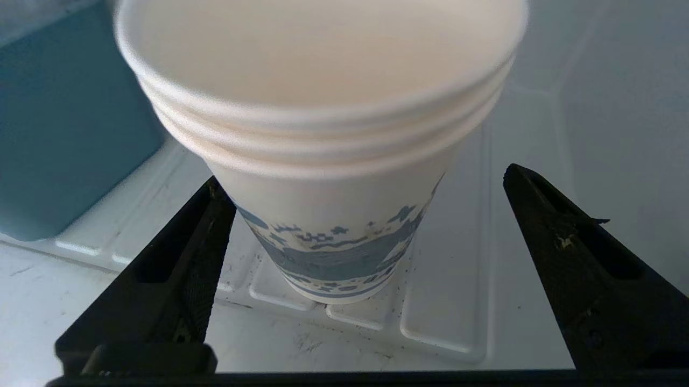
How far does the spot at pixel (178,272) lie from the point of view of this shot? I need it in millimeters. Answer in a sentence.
From the viewpoint of this photo, the spot at pixel (178,272) is 76 mm away.
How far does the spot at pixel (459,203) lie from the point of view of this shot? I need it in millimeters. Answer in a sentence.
The camera sees the spot at pixel (459,203) at a depth of 155 mm.
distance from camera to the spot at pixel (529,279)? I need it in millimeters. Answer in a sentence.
Judging by eye, the spot at pixel (529,279) is 137 mm from the camera.
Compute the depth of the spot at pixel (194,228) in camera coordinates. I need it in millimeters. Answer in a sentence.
The spot at pixel (194,228) is at a depth of 93 mm.
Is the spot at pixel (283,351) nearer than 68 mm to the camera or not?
No.
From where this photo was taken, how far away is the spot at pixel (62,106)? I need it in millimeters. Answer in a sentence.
The distance from the camera to the spot at pixel (62,106) comes out to 134 mm.
